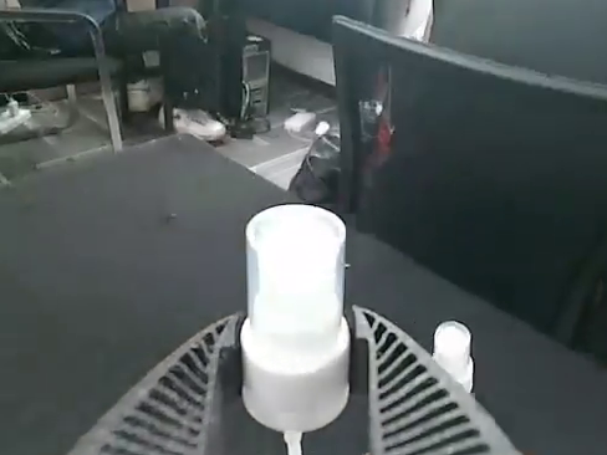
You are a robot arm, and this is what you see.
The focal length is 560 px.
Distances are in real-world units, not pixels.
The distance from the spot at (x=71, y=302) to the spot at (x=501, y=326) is 356 mm.
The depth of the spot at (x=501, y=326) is 471 mm.
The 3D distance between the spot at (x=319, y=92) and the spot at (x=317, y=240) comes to 2497 mm.
